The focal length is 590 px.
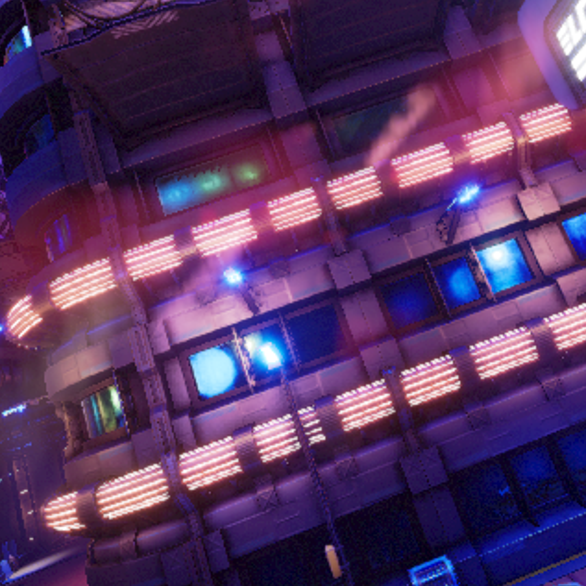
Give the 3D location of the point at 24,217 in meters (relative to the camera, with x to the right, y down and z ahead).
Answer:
(-7.18, -2.15, 16.08)

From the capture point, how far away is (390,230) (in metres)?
14.5

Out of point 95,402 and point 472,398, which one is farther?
point 95,402

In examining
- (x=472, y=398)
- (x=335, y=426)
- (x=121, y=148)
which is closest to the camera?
(x=335, y=426)

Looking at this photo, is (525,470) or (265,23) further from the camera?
(265,23)

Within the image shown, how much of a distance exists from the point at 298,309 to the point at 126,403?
15.2ft

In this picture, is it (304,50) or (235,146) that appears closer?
(304,50)

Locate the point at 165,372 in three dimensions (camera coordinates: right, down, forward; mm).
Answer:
(-3021, 1758, 14812)

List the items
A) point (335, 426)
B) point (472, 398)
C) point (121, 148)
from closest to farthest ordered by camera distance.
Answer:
point (335, 426)
point (472, 398)
point (121, 148)

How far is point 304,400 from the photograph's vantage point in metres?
14.2

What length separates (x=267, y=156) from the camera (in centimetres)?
1543

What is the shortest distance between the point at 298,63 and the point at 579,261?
8.68m

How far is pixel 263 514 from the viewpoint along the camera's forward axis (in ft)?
45.7

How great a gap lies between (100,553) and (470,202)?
12070 millimetres

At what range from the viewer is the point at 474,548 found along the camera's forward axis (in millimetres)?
13894

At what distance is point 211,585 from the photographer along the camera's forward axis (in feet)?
44.4

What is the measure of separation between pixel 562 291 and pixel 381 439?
216 inches

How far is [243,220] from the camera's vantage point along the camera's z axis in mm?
13826

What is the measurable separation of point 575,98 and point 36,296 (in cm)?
1333

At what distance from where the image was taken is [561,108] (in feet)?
45.2

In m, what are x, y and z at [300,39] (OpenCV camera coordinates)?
(0.18, -6.07, 13.31)

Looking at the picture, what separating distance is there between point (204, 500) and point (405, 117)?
35.0 feet

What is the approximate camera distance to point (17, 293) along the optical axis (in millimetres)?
25928
